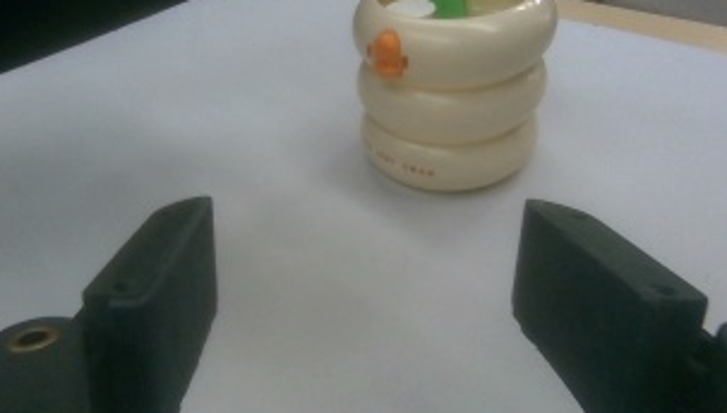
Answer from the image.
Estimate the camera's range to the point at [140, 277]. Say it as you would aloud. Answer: Seven centimetres
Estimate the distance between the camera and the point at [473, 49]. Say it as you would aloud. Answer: Twenty-four centimetres
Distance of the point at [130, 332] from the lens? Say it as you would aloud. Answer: Six centimetres
